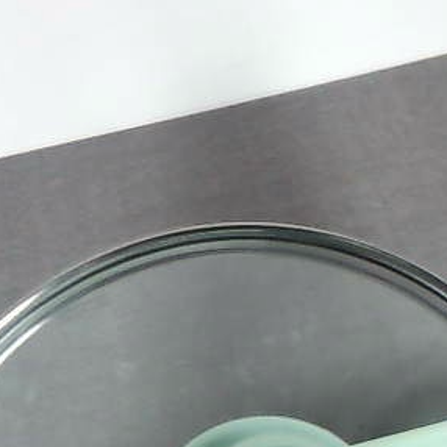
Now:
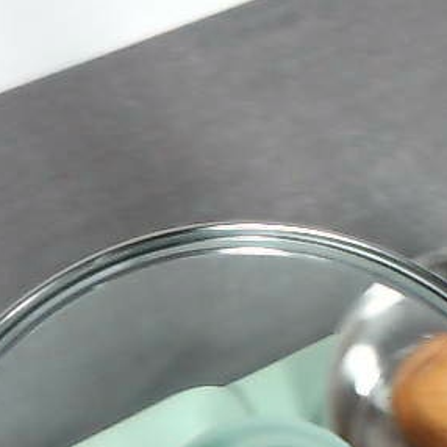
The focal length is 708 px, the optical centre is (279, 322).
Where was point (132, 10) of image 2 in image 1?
[425, 29]
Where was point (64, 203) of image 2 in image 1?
[335, 207]
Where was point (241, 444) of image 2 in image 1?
moved
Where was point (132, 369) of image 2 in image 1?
[390, 380]
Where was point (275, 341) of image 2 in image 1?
out of view
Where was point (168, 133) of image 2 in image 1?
[442, 154]
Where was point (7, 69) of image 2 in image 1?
[298, 72]
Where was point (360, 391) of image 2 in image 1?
out of view
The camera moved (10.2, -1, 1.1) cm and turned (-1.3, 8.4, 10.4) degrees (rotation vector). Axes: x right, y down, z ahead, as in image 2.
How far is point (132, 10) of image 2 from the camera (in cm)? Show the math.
Match in image 1: (425, 29)
Lens distortion: small
Corrected for the turn = (425, 29) rotated by (1.3, -8.4, -10.4) degrees = (265, 2)
Shift in x = 265 - 132 = 133 px
Pixels from centre = 265 - 279 = -14 px
Depth = (focal length × move right - pixels from centre × move ahead) / shift = (708 × 10.2 - (-14) × 1.1) / 133 = (7221.6 - (-15.4)) / 133 = 7237 / 133 = 54.4 cm
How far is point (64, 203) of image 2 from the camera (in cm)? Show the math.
Match in image 1: (335, 207)
Lens distortion: small
Corrected for the turn = (335, 207) rotated by (1.3, -8.4, -10.4) degrees = (208, 192)
Shift in x = 208 - 64 = 144 px
Pixels from centre = 208 - 279 = -71 px
Depth = (focal length × move right - pixels from centre × move ahead) / shift = (708 × 10.2 - (-71) × 1.1) / 144 = (7221.6 - (-78.1)) / 144 = 7299.7 / 144 = 50.7 cm
